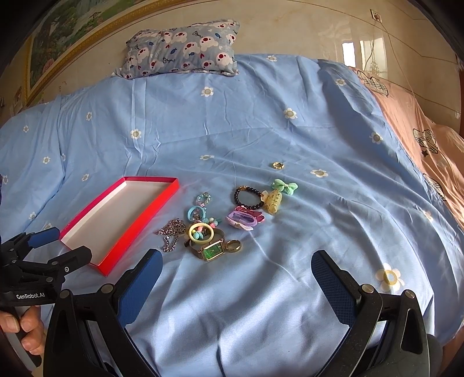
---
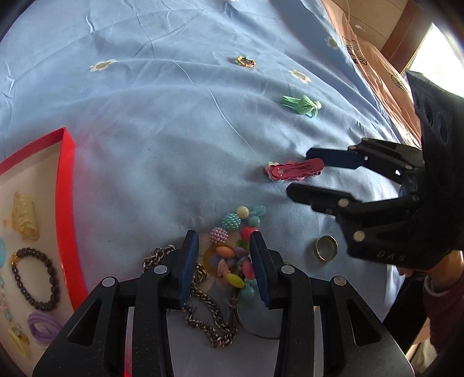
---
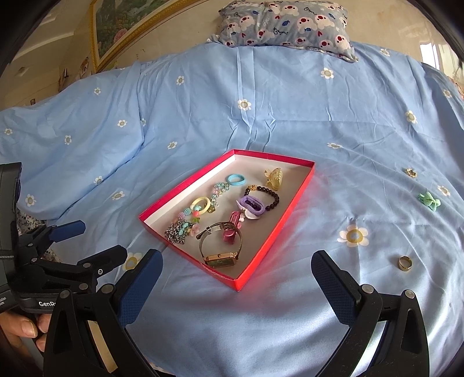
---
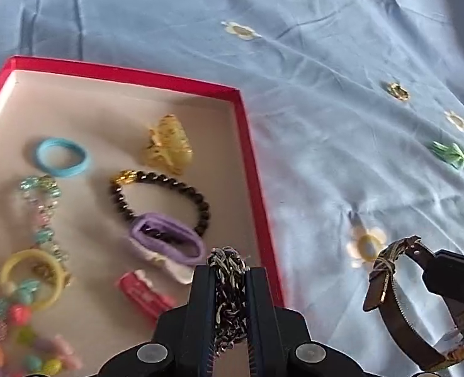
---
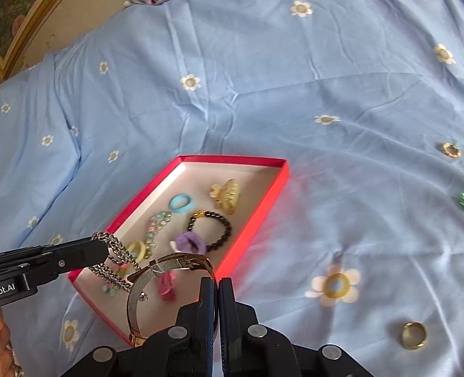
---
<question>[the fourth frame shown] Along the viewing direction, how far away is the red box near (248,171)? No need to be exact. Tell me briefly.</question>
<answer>The red box near (248,171) sits about 29 cm away.</answer>
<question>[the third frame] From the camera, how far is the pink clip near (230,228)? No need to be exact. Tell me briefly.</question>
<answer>That's 24 cm.</answer>
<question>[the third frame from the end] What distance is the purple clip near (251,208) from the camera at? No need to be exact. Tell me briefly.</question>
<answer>I'd estimate 27 cm.</answer>
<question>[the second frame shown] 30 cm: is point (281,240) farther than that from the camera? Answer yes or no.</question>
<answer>no</answer>
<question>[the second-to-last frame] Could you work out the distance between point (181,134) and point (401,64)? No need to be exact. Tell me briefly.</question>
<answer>Approximately 43 cm.</answer>
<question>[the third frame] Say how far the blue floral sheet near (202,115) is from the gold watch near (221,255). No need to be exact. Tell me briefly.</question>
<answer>58 cm or so.</answer>
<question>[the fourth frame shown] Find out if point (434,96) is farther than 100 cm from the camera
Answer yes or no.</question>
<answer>no</answer>
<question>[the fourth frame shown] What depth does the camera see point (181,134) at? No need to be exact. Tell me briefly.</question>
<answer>Point (181,134) sits about 29 cm away.</answer>
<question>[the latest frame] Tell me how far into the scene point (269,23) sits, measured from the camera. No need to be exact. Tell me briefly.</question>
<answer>Its depth is about 46 cm.</answer>
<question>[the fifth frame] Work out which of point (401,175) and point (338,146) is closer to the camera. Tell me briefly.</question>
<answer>It's point (401,175).</answer>
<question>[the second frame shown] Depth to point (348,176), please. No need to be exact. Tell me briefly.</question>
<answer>Looks like 17 cm.</answer>
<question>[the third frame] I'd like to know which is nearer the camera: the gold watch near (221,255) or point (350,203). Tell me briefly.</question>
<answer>The gold watch near (221,255) is closer.</answer>
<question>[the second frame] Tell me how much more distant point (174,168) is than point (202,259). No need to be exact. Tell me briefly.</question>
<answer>My estimate is 2 cm.</answer>
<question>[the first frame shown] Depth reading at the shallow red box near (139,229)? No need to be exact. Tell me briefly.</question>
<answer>The shallow red box near (139,229) sits about 30 cm away.</answer>
